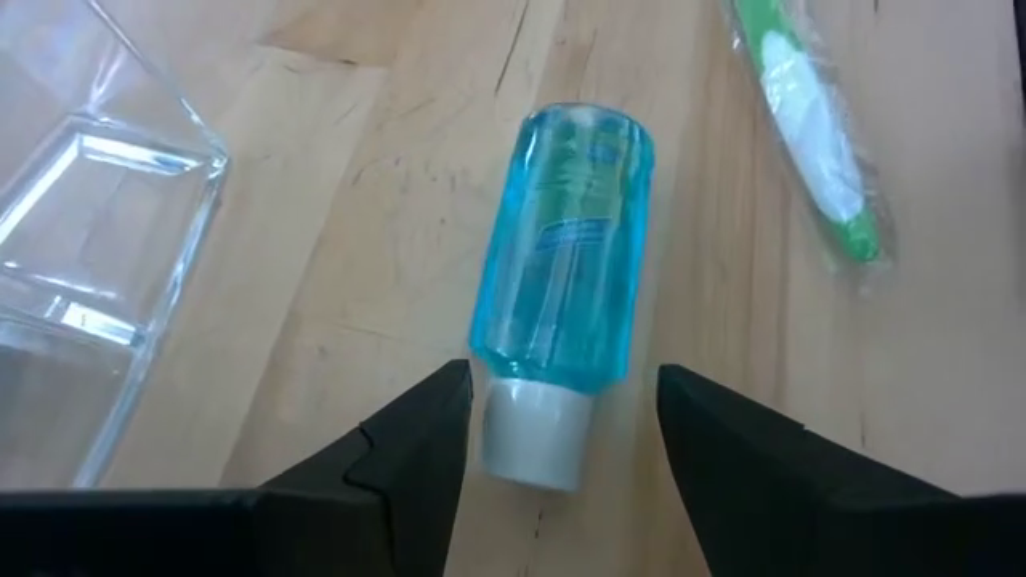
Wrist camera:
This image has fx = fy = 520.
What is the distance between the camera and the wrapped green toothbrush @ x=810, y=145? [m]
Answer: 0.135
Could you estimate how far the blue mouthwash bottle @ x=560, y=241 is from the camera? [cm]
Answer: 11.4
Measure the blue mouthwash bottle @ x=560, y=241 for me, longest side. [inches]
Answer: 3.5
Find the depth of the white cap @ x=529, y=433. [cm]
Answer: 10.6
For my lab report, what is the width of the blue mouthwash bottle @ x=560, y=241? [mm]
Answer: 35
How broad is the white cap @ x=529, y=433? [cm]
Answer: 2.3
